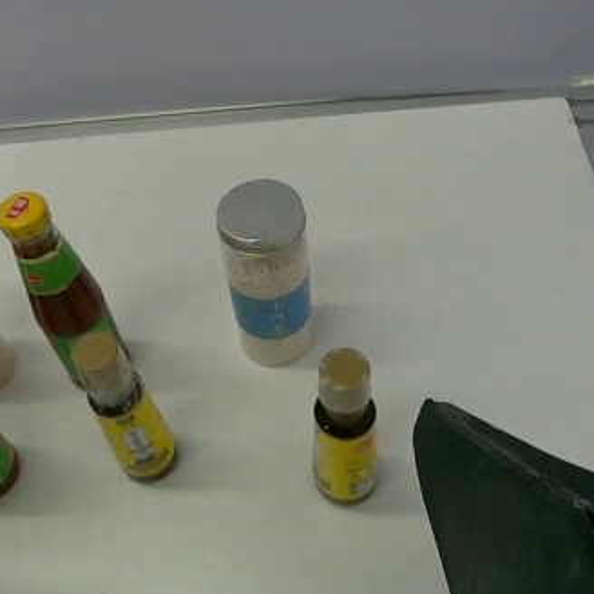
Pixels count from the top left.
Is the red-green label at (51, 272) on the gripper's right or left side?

Left.

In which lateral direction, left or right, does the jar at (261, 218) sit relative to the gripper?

Right.

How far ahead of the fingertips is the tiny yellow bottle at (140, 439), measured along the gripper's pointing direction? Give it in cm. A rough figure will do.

About 17cm.

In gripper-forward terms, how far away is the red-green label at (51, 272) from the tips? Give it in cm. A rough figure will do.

About 25cm.

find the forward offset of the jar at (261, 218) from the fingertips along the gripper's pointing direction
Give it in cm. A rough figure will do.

About 27cm.

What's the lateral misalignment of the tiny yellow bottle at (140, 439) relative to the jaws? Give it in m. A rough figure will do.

Left by 0.04m.

